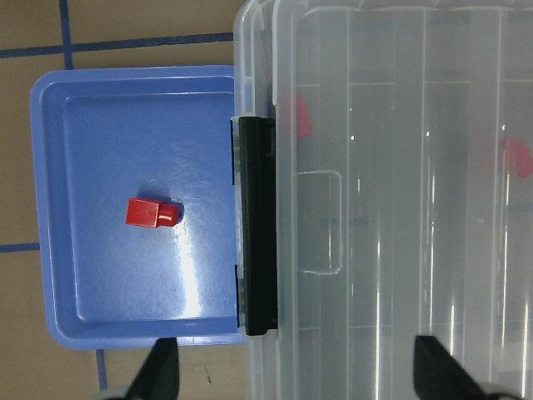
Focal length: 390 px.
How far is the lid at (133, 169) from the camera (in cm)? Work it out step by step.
Actual span: about 33.2 cm
Endpoints: (131, 68), (139, 345)
Span in pixels = sqrt((139 - 131)^2 + (345 - 68)^2) = 277 px
Distance from the camera = focal length * actual span / span in pixels = 390 * 33.2 / 277 = 46.7 cm
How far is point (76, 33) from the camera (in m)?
0.471
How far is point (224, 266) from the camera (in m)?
0.489
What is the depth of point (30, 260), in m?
0.486
